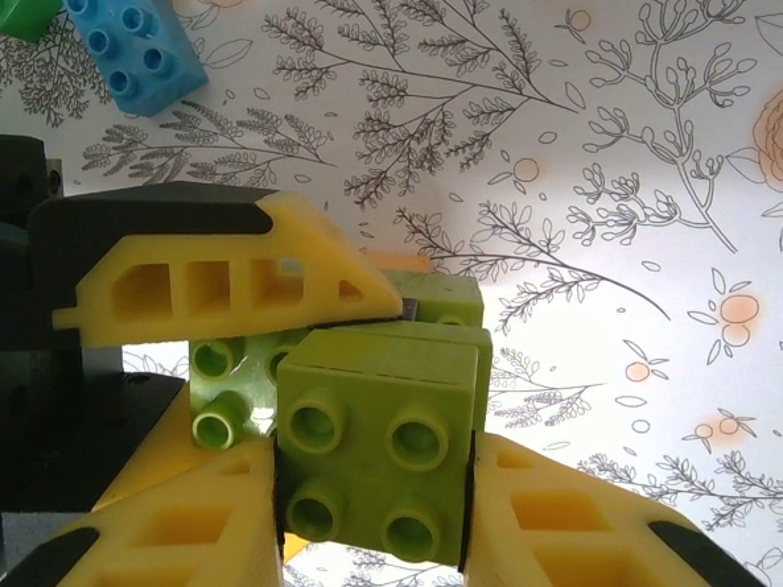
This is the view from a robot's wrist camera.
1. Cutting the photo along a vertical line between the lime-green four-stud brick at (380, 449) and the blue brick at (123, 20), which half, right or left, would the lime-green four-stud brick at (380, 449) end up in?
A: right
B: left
A
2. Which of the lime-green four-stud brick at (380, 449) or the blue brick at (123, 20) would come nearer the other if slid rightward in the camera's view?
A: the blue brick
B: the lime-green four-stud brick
A
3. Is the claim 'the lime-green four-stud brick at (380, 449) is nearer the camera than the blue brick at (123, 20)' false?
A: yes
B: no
B
